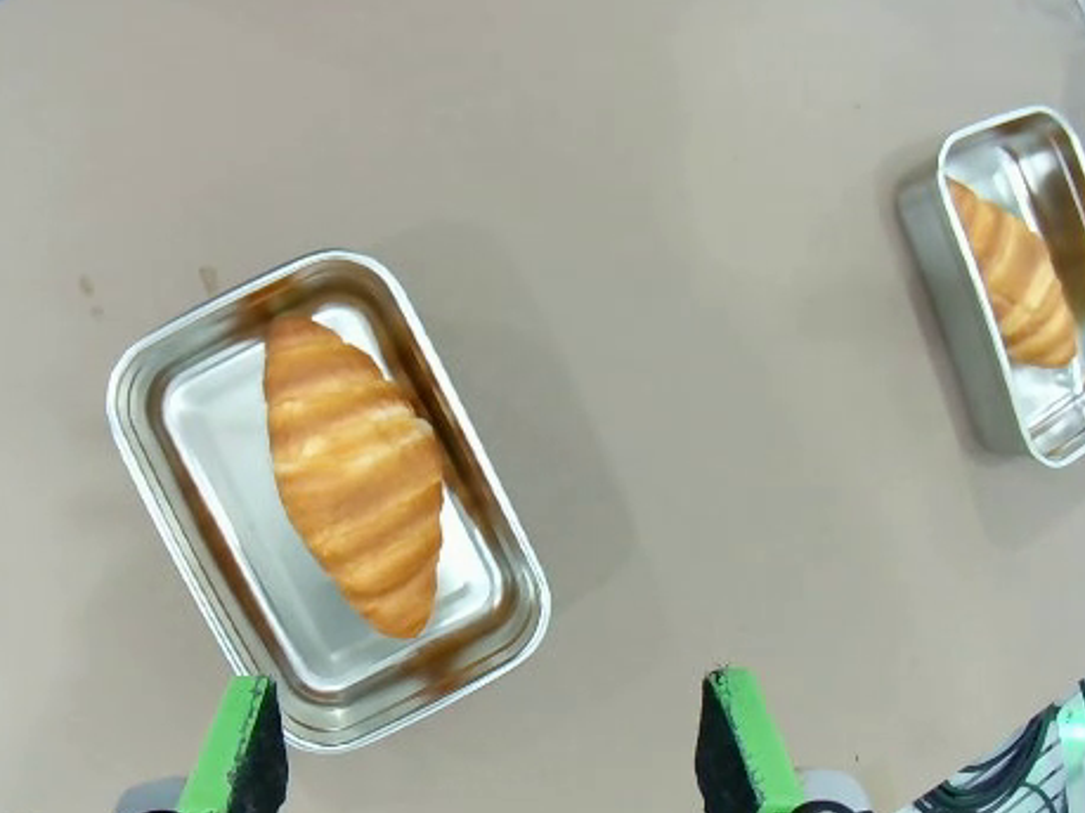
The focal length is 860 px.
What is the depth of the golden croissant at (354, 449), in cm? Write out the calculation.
Real span ≈ 12.3 cm
Edges: (343, 341), (375, 630)
Span in the image = √((375 - 343)² + (630 - 341)²) = 291 px
Depth = focal length · real span / span in the image = 860 · 12.3 / 291 = 36.4 cm
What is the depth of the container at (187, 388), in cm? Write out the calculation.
Real span ≈ 19.6 cm
Edges: (224, 297), (432, 711)
Span in the image = √((432 - 224)² + (711 - 297)²) = 463 px
Depth = focal length · real span / span in the image = 860 · 19.6 / 463 = 36.4 cm
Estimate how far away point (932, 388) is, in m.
0.420
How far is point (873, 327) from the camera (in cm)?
41.3
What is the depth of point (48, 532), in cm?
36.4
